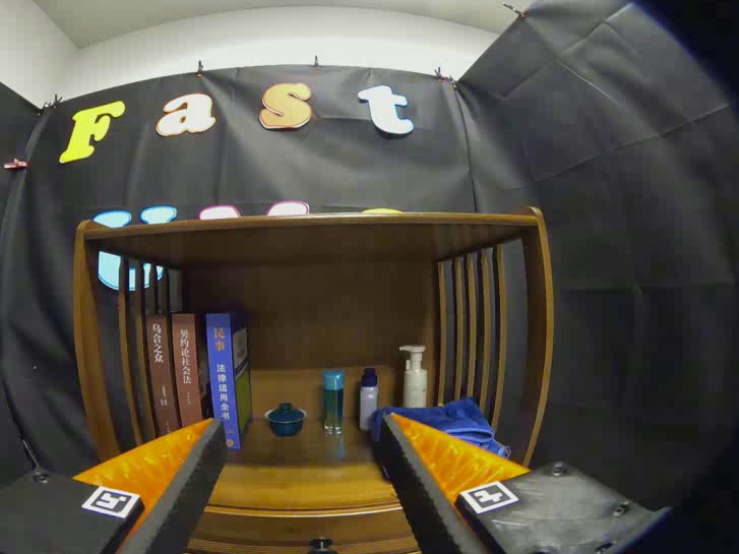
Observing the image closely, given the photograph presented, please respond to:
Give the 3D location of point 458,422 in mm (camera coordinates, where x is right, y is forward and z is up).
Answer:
(140, 430, -236)

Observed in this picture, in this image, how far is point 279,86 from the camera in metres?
1.084

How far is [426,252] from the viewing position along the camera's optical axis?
57.7 centimetres

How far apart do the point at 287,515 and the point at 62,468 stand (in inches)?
48.80

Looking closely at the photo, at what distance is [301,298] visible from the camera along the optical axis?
651 millimetres

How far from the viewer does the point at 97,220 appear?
2.742 feet

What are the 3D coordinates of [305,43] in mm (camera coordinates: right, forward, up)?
(-225, 1215, 1311)

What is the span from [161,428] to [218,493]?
0.170 metres

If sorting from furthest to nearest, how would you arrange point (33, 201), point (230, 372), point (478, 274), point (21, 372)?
1. point (33, 201)
2. point (21, 372)
3. point (478, 274)
4. point (230, 372)

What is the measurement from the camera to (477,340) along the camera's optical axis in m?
0.530

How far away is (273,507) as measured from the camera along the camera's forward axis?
28.8 cm

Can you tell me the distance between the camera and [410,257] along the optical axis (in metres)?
0.627

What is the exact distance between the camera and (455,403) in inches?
20.07

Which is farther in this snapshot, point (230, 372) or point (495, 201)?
point (495, 201)

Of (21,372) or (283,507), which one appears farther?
(21,372)

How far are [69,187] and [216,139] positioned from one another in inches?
24.07

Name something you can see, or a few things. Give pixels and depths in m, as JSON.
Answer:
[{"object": "small blue lidded bowl", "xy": [285, 420], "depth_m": 0.500}, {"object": "blue cloth", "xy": [445, 419], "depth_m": 0.456}]

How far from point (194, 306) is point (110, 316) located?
0.408 meters
